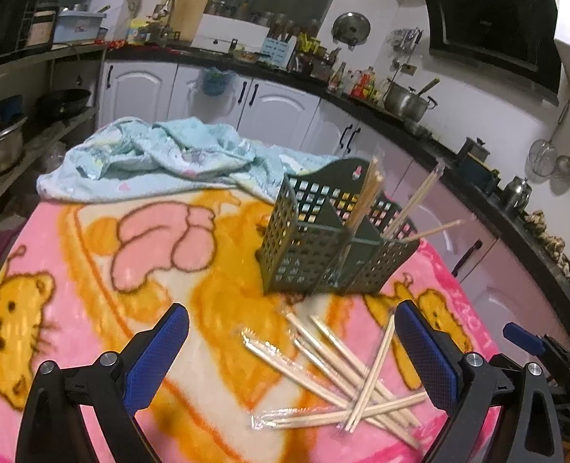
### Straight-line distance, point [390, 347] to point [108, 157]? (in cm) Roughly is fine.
~52 centimetres

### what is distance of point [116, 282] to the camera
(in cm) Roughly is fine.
~23 centimetres

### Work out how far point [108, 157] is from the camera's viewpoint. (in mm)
~345 millimetres

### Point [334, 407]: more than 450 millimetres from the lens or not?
nope

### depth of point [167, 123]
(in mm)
~461 millimetres

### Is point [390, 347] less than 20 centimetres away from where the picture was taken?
nope

